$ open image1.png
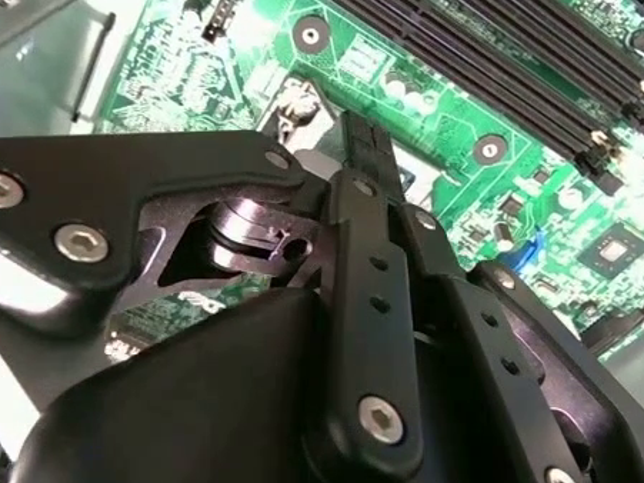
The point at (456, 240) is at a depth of 23.0 centimetres.
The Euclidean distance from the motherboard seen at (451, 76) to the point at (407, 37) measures 2.0 centimetres.
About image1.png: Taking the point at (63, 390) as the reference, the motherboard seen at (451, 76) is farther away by 11.8 centimetres.
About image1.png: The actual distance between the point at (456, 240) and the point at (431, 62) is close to 7.6 centimetres.
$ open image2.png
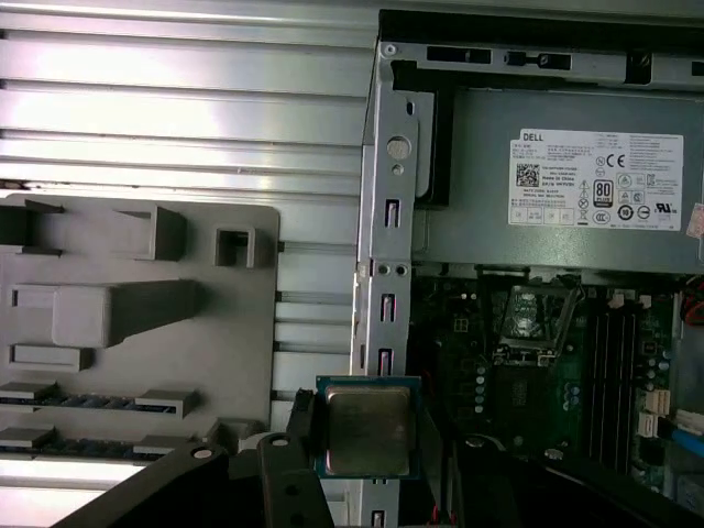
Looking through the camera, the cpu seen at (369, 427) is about 15.3 centimetres away.
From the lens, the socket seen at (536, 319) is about 32.4 centimetres away.
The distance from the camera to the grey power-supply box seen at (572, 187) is 19.1 centimetres.
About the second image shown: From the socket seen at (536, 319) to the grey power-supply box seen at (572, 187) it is 15.7 centimetres.
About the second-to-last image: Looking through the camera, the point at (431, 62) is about 18.4 centimetres away.
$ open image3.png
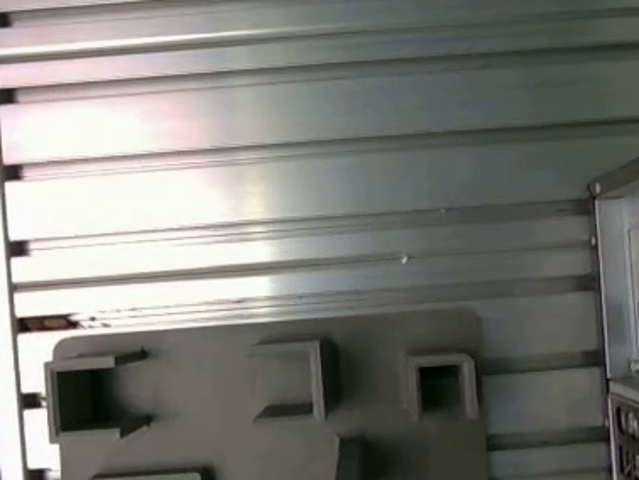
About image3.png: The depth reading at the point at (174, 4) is 36.4 centimetres.
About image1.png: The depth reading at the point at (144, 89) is 19.4 centimetres.
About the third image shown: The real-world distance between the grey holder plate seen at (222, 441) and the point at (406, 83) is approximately 20.7 centimetres.
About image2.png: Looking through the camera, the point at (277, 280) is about 34.7 centimetres away.
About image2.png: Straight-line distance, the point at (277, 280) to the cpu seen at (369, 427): 21.0 centimetres.
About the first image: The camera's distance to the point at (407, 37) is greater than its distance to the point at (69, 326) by 10.6 centimetres.
